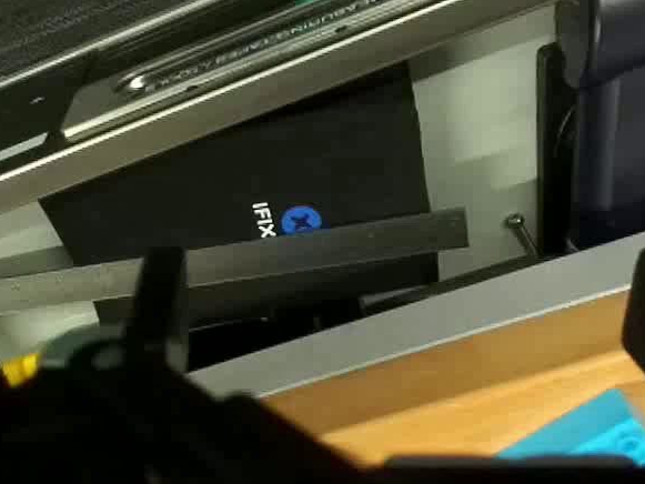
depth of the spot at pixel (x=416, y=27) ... 0.37m.
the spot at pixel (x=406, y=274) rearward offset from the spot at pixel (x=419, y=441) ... 0.10m.
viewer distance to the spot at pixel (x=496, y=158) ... 0.46m.
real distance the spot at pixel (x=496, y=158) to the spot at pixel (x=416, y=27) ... 0.12m.
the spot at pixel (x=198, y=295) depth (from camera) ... 0.47m.
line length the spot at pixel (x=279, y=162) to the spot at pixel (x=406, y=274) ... 0.10m.
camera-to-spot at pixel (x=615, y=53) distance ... 0.37m.
